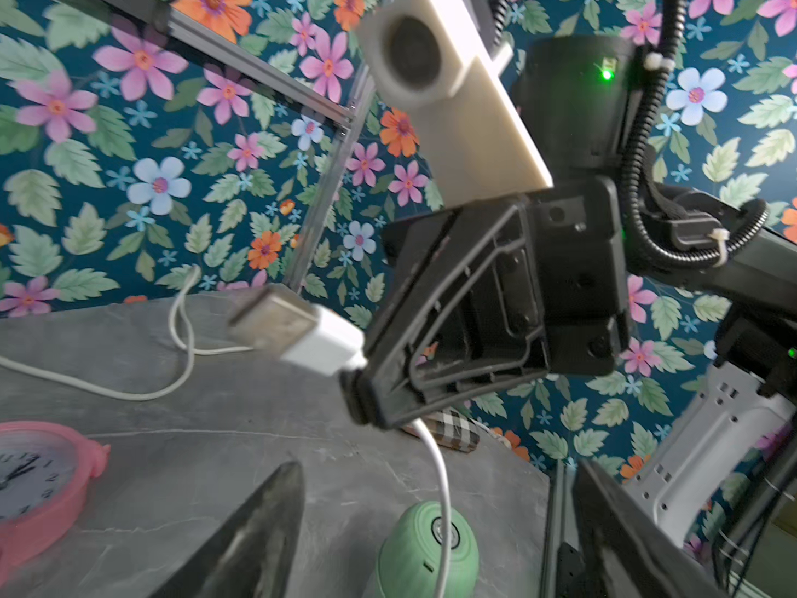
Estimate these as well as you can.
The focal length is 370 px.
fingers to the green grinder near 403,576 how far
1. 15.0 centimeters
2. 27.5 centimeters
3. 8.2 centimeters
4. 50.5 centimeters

2

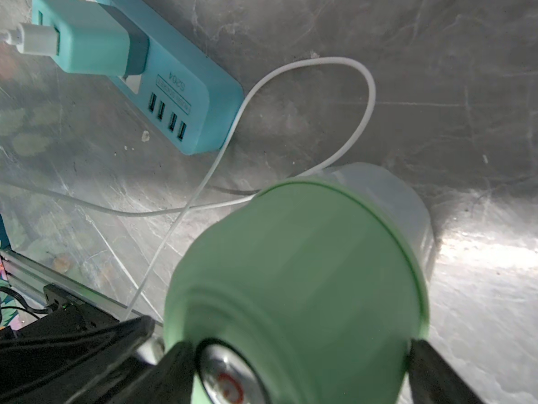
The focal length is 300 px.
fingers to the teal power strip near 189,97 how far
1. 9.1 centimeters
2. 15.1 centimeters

2

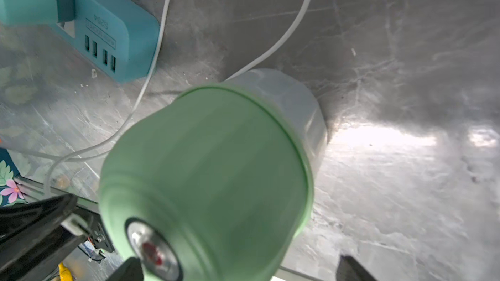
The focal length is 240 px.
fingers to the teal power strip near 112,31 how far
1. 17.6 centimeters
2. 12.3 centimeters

1

